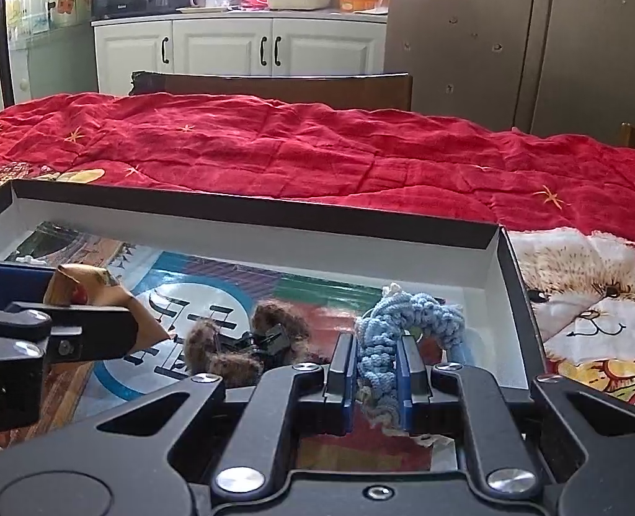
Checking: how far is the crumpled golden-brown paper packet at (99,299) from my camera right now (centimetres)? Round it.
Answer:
Around 16 centimeters
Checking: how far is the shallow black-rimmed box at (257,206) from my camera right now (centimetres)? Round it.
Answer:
Around 24 centimeters
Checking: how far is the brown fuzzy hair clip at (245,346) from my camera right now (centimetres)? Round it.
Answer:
Around 15 centimeters
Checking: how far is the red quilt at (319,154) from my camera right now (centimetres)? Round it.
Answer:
Around 38 centimeters
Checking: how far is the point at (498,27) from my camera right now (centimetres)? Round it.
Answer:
Around 107 centimeters
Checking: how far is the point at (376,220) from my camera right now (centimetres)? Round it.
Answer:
Around 24 centimeters
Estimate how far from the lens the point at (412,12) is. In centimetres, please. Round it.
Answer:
Around 111 centimeters
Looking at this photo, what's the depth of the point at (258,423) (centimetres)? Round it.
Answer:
Around 7 centimeters
